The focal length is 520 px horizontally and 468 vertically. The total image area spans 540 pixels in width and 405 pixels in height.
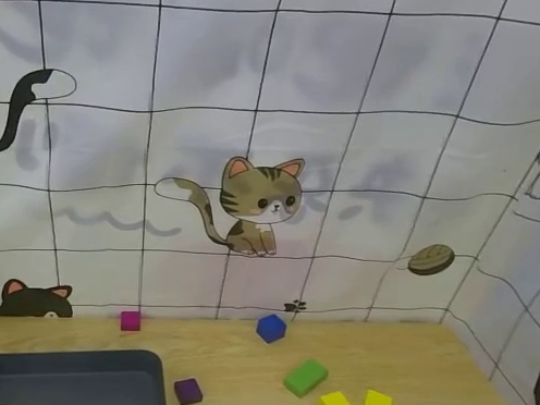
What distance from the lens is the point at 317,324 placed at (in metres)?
0.835

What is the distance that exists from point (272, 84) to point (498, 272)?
1.429ft

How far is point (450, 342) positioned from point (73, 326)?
579 mm

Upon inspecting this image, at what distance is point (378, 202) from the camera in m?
0.725

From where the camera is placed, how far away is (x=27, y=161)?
0.564m

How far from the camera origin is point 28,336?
68.8cm

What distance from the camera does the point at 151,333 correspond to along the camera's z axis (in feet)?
2.447

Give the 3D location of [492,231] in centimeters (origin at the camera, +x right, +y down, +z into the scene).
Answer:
(29.2, 4.4, 77.3)

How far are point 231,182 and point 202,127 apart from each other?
8.8 centimetres

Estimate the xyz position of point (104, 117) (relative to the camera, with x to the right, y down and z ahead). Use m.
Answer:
(-0.184, -0.106, 0.557)

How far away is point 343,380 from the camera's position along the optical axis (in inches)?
29.24

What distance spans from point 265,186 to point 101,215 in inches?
8.34

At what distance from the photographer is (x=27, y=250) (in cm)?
64.6

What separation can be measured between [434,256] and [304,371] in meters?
0.260

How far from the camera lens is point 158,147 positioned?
601 millimetres

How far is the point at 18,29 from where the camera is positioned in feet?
1.572

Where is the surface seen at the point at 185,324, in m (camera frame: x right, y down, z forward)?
(-0.127, 0.207, 0.778)
